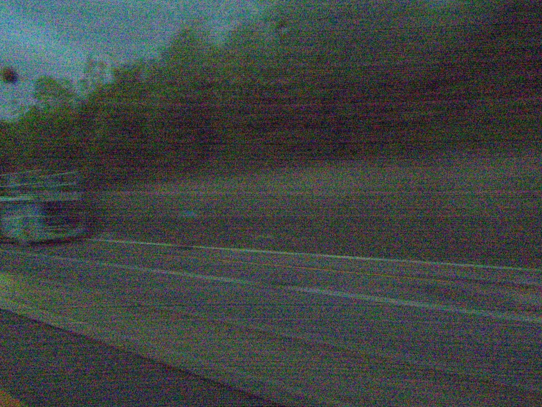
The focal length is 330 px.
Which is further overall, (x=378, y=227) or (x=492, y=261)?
(x=378, y=227)

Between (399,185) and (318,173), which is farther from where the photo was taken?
(318,173)

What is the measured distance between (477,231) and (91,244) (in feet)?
46.2

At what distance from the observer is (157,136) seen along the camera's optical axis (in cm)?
1670

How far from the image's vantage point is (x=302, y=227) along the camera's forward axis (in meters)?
10.5

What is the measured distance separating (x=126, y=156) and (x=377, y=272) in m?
14.4

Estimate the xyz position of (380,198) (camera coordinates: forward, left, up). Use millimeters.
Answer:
(9451, -3066, 138)

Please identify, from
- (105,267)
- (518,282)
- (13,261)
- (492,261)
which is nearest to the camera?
(518,282)

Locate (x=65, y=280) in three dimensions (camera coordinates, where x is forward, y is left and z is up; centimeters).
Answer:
(702, 444, -160)

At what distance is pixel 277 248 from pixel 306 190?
2013mm

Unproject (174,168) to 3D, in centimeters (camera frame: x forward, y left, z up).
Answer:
(1741, 509, 180)

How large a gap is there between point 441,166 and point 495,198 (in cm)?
139

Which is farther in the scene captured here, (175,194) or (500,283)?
(175,194)

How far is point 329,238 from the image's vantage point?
1001 centimetres

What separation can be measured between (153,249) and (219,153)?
23.3ft

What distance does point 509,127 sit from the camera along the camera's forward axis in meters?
9.93

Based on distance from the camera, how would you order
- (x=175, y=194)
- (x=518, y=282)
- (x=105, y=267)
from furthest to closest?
1. (x=175, y=194)
2. (x=105, y=267)
3. (x=518, y=282)

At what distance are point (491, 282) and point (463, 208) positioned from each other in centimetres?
218

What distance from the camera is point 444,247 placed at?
27.8ft

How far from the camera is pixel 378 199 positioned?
9.51 metres

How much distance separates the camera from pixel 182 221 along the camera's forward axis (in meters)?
13.2

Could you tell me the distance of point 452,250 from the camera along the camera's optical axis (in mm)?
8417

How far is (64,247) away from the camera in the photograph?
13.3 meters
